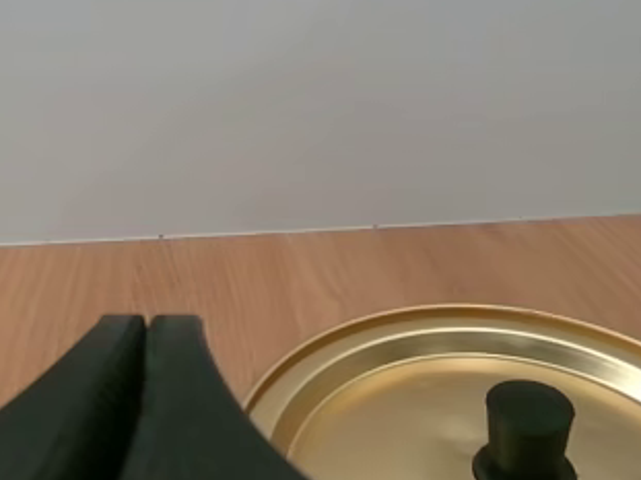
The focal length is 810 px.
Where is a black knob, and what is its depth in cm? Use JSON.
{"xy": [522, 468], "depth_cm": 21.1}
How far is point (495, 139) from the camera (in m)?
0.499
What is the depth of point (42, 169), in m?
0.489
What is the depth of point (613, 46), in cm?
47.9
